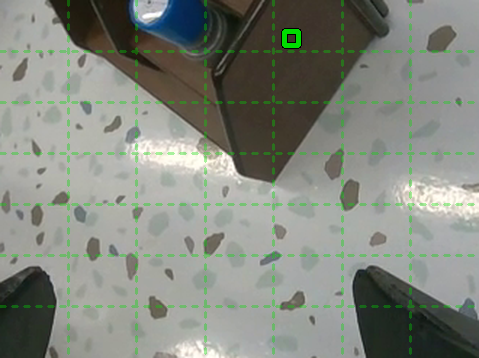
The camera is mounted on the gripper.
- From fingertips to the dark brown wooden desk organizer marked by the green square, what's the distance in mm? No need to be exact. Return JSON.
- {"answer_mm": 190}
